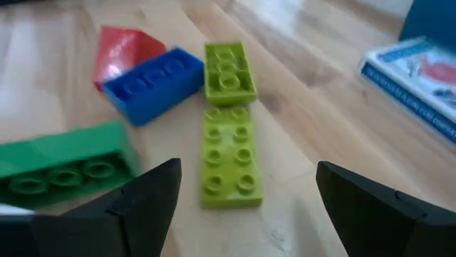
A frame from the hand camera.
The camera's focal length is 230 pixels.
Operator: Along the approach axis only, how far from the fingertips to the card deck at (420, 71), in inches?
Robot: Around 3.0 in to go.
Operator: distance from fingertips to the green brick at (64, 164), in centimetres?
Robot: That's about 8.9 cm.
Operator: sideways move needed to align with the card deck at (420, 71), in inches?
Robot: Estimate: 5.1 in to the right.
